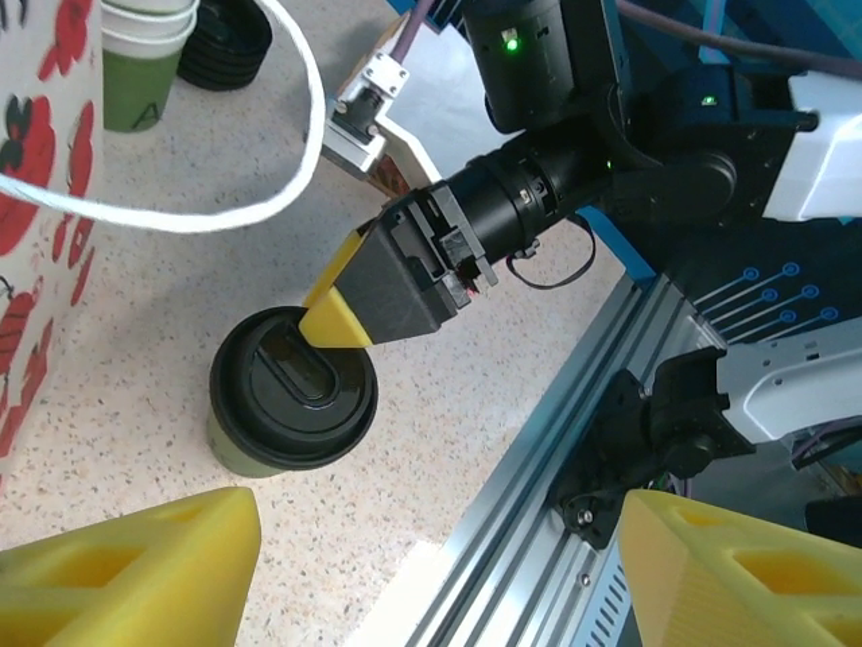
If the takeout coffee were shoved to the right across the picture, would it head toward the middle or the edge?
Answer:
The middle
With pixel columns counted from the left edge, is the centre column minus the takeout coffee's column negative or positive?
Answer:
Positive
